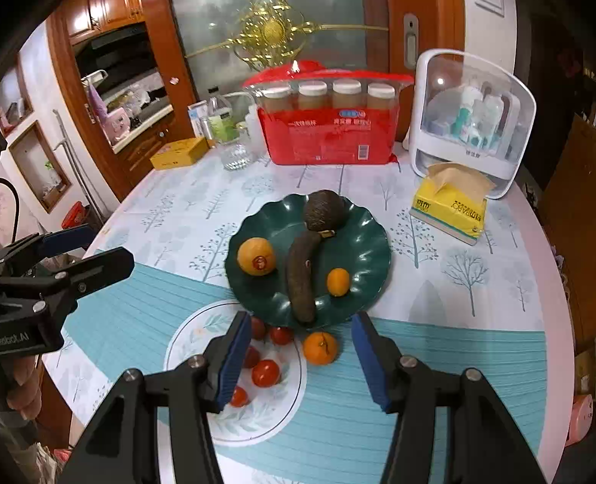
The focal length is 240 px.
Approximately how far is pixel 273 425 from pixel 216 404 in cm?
21.9

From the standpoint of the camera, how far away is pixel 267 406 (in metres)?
0.224

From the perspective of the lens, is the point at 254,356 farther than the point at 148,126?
No

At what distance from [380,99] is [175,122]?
1707 mm

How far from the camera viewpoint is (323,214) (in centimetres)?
34.7

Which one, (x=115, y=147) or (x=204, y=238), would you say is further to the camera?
(x=115, y=147)

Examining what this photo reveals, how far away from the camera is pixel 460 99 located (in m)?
0.349

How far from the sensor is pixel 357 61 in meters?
0.472

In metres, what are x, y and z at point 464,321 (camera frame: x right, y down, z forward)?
(0.234, 0.108, 0.251)

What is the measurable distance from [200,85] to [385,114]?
0.594m

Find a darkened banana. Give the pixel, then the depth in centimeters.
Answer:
(302, 275), 29.1 centimeters

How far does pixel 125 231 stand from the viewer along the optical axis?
18.59 inches

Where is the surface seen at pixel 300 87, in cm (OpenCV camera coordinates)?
(0.4, -30.2, 38.1)

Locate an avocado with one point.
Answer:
(323, 210)

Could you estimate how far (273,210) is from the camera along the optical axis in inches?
15.91

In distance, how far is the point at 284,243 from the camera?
1.213 ft

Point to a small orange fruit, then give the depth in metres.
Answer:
(338, 282), 0.288 metres

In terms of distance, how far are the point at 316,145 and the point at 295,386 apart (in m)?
0.447

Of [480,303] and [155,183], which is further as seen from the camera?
[155,183]

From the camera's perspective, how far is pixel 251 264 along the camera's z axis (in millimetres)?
308

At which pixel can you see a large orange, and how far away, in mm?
(256, 256), 306 mm
